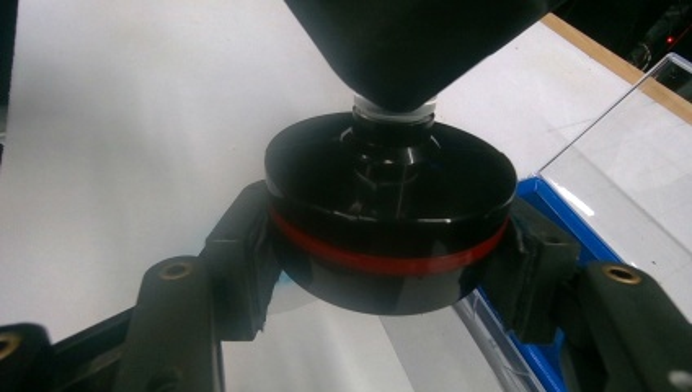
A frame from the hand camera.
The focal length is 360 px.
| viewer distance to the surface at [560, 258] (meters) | 0.071 |
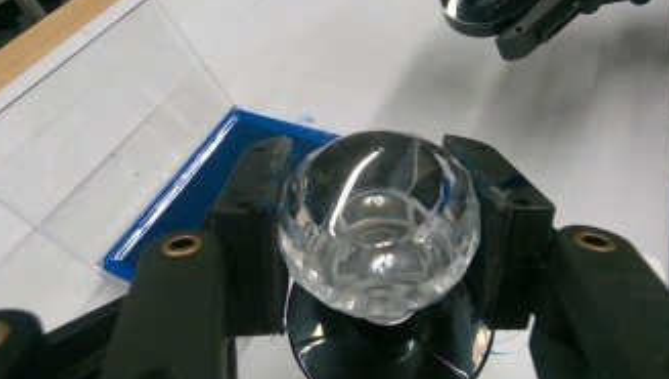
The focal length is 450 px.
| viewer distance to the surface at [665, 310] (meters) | 0.060 |
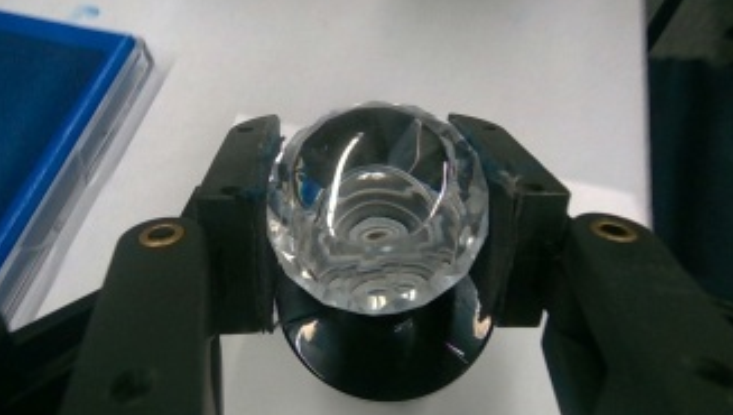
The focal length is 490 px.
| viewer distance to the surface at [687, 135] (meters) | 0.233 |
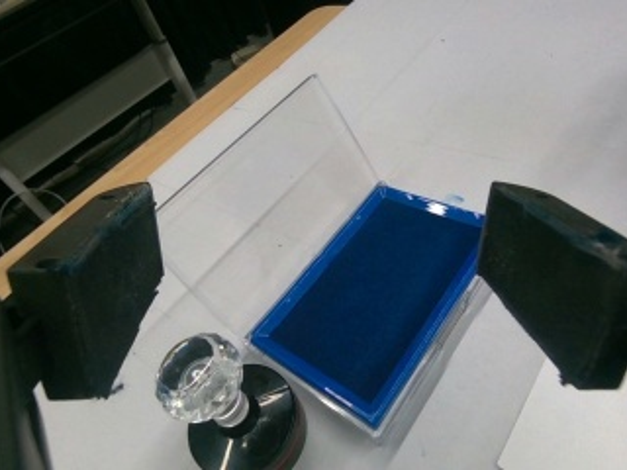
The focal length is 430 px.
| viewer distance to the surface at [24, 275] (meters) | 0.065 |
